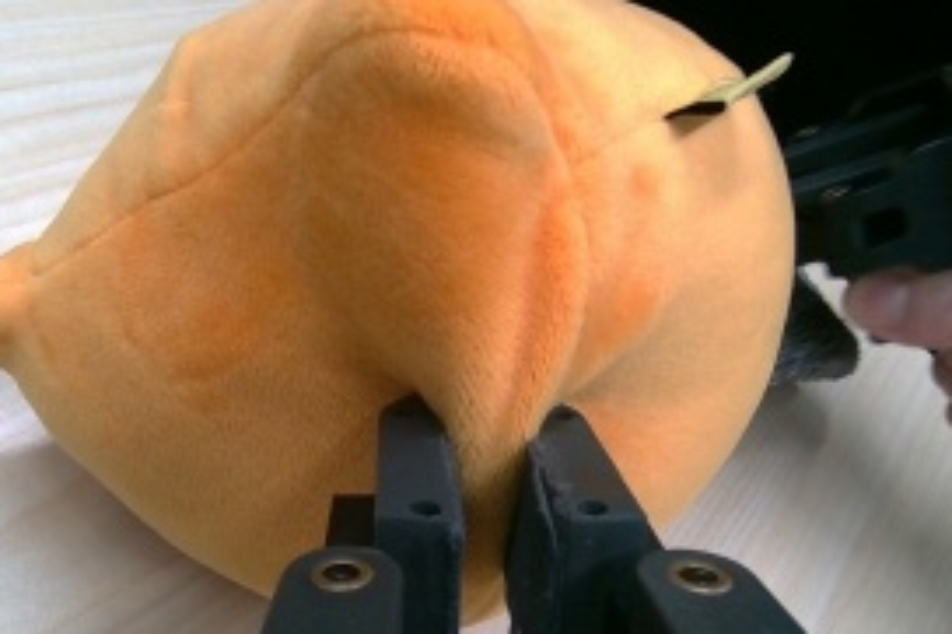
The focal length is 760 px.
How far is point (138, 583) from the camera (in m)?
0.150
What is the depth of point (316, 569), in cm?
7.3
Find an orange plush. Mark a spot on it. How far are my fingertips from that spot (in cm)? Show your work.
Where the fingertips would meet: at (474, 471), depth ~ 11.4 cm
Orange plush: at (400, 204), depth ~ 8.6 cm
Ahead = object depth - fingertip depth = 8.6 - 11.4 = -2.8 cm
Right of the fingertips ~ -1.1 cm
Down from the fingertips ~ -3.2 cm
Straight-line distance = sqrt(ahead**2 + right**2 + down**2) = sqrt((-2.8)**2 + (-1.1)**2 + (-3.2)**2) = 4.4 cm
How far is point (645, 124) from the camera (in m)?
0.100
